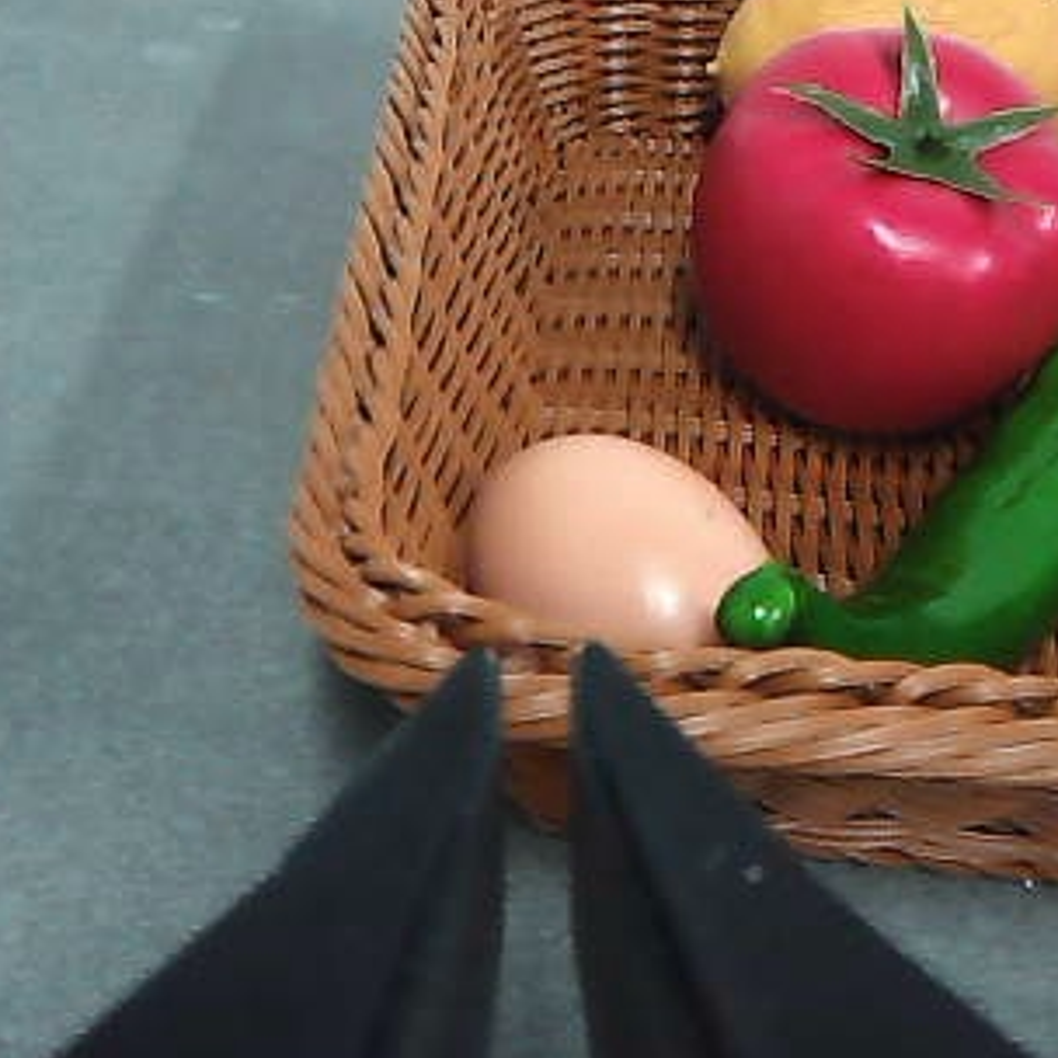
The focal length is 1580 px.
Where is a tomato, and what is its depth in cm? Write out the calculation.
Pixel: (896, 227)
Edge pixels: (742, 372), (1028, 87)
Apparent size = √((1028 − 742)² + (372 − 87)²) = 404 px
Physical size ≈ 8.2 cm
Distance = focal length × physical size ÷ apparent size = 1580 × 8.2 ÷ 404 = 32.1 cm
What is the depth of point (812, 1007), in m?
0.075
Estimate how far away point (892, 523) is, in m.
0.314
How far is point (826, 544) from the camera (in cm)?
30.9
